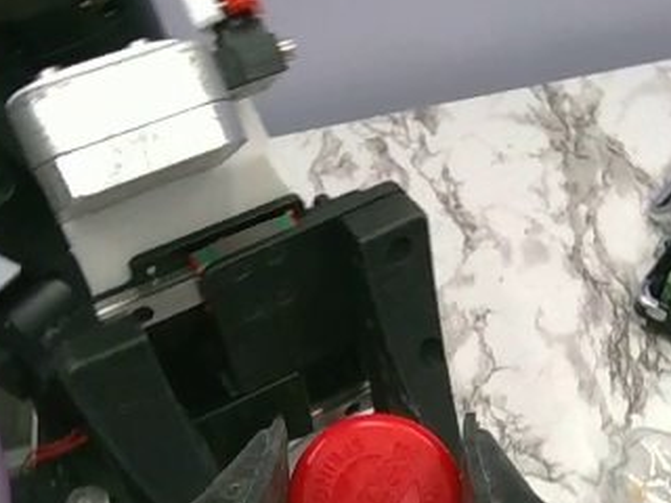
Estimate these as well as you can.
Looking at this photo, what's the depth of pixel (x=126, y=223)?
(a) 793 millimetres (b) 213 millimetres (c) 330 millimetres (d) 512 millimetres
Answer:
b
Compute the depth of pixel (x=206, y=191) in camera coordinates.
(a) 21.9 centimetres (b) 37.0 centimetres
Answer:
a
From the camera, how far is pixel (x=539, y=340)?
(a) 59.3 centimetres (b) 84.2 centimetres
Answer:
a
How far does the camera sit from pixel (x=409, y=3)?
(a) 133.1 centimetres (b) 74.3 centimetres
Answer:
b
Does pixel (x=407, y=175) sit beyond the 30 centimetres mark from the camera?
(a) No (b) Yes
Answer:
b
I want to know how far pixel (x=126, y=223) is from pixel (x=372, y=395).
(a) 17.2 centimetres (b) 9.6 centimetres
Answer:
b
